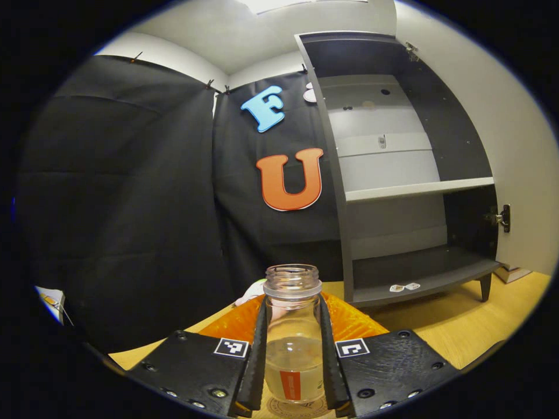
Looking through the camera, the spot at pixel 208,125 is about 88.1 cm away.
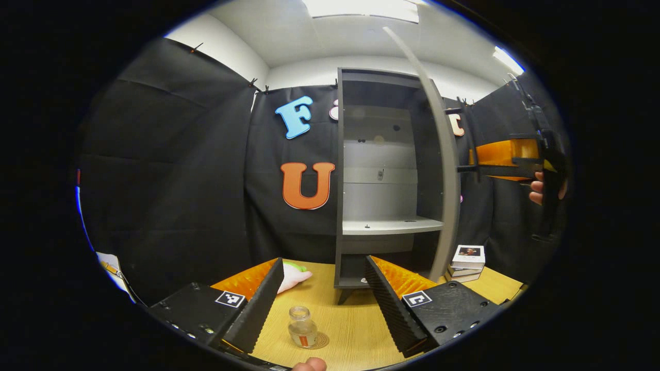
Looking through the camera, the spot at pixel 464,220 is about 82.2 cm away.
